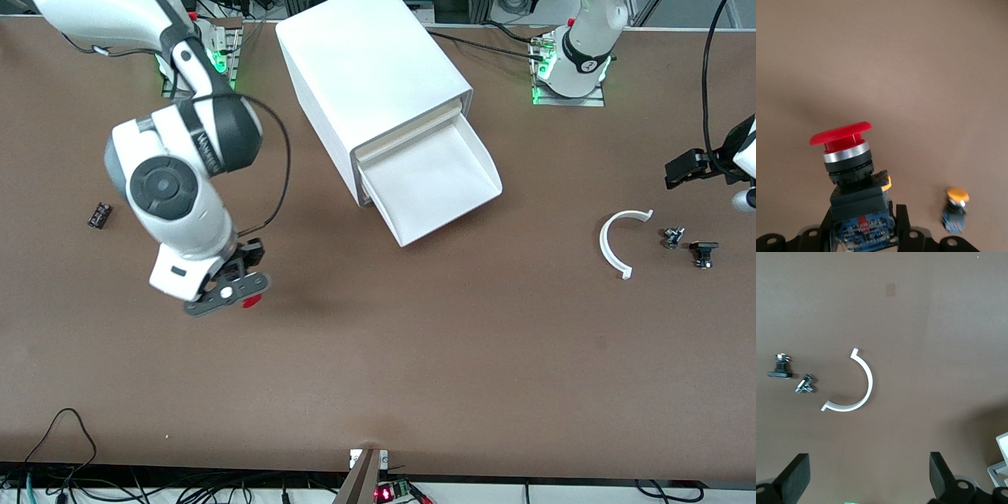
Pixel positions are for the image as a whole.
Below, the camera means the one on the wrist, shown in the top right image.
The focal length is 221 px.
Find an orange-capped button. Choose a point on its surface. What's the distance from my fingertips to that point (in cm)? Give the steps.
Where the fingertips would meet: pixel (870, 217), depth ≈ 16.4 cm
Orange-capped button: pixel (956, 209), depth ≈ 42.0 cm
Ahead = object depth - fingertip depth = 42.0 - 16.4 = 25.6 cm
Right of the fingertips ≈ 14.8 cm
Down from the fingertips ≈ 7.9 cm
Straight-line distance = sqrt(ahead^2 + right^2 + down^2) = sqrt(25.6^2 + 14.8^2 + 7.9^2) = 30.6 cm
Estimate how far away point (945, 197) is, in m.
0.436
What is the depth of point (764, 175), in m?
0.387
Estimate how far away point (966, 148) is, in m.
0.419
